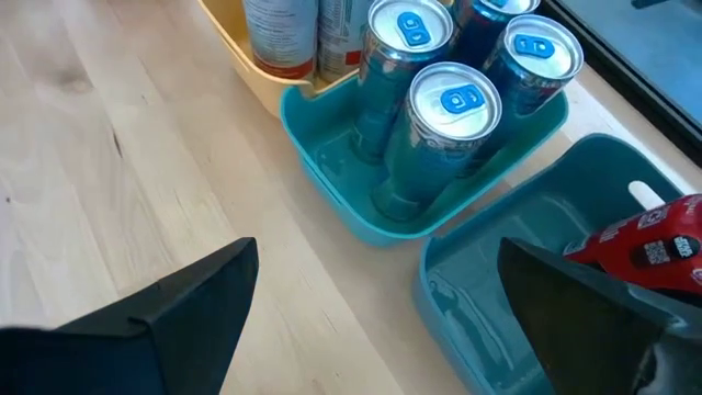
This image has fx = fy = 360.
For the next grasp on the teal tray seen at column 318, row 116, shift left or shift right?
The answer is left.
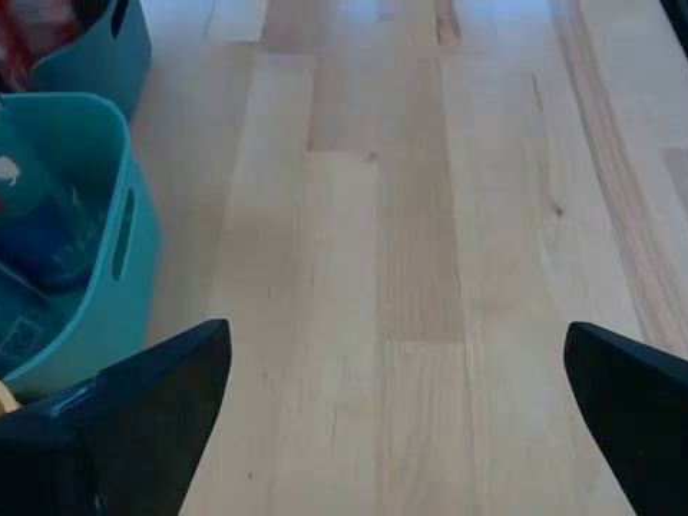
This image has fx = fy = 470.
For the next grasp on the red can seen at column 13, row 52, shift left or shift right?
The answer is left.
